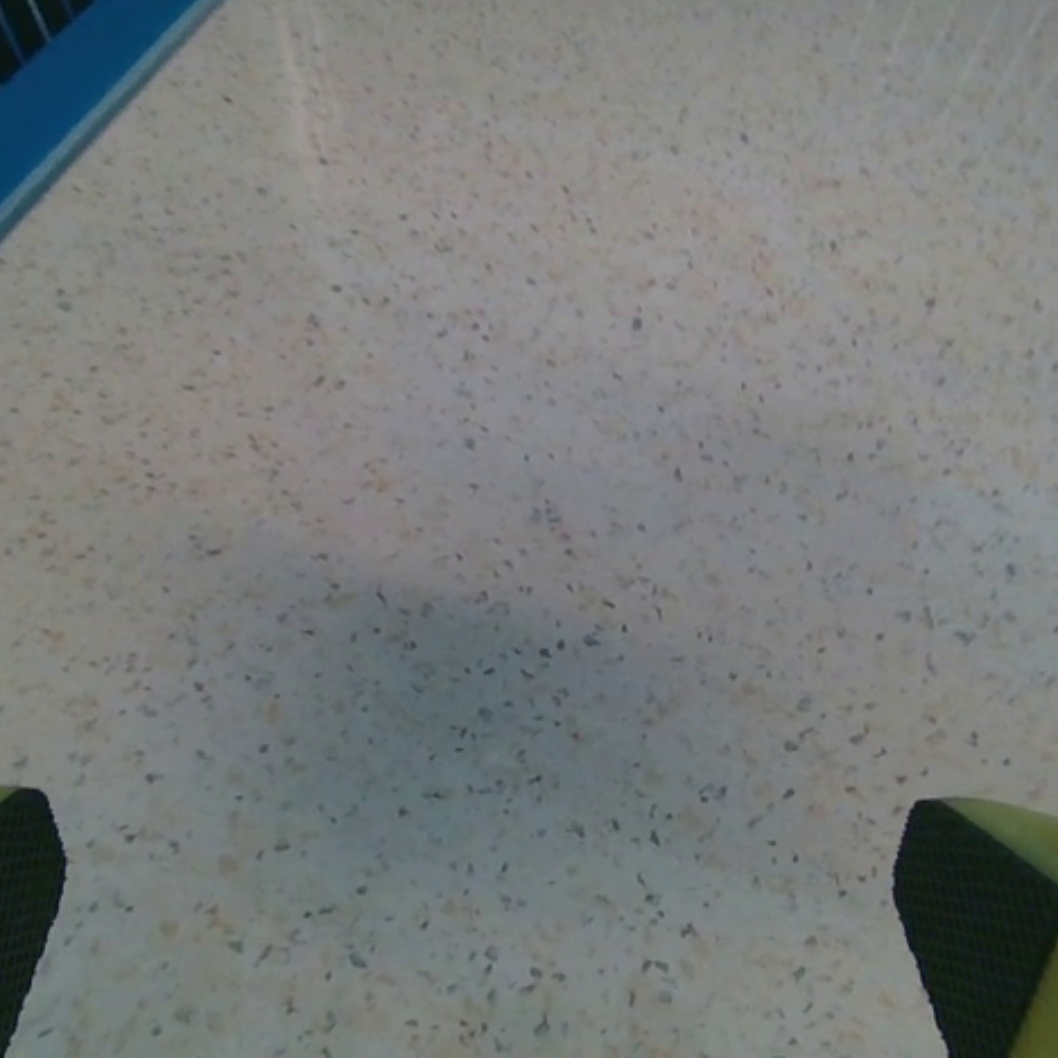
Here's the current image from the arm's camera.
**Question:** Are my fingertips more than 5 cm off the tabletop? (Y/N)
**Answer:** Y.

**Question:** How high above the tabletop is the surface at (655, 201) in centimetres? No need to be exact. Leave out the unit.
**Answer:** 0

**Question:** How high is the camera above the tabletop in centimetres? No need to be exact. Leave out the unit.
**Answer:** 21

